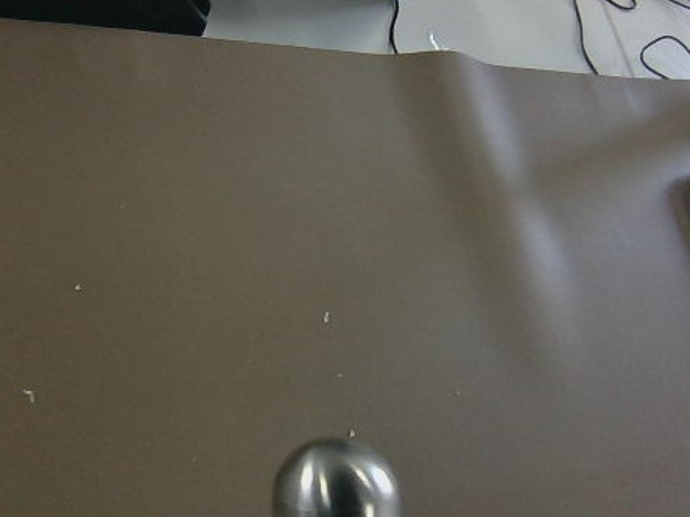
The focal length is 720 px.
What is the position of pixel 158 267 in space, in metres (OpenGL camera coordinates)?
(-0.101, -0.005, -0.383)

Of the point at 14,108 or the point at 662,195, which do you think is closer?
the point at 14,108

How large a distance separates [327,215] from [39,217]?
16.4 centimetres

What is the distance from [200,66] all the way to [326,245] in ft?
0.441

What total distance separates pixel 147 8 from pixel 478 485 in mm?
337

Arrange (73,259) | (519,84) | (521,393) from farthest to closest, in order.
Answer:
(519,84) → (521,393) → (73,259)

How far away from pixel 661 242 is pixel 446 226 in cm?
17.5

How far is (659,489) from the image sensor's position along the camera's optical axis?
461 mm

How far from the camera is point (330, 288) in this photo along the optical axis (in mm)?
420

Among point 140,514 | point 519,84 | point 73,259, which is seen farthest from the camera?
point 519,84

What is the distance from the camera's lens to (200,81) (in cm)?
43.3

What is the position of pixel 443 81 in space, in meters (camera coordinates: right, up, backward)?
(0.067, 0.122, -0.510)

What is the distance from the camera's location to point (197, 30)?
445 mm

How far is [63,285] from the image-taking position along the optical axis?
1.182ft

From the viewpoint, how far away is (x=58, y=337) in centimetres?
35.1

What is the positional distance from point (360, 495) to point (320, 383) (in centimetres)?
25.5

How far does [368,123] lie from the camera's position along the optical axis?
1.547 feet

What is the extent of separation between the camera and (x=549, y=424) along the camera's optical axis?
44.6 centimetres

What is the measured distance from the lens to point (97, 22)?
422mm

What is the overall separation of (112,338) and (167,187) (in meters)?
0.092

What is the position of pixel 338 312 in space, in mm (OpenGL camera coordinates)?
(-4, -31, -417)

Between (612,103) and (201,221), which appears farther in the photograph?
(612,103)

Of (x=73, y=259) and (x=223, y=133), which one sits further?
(x=223, y=133)
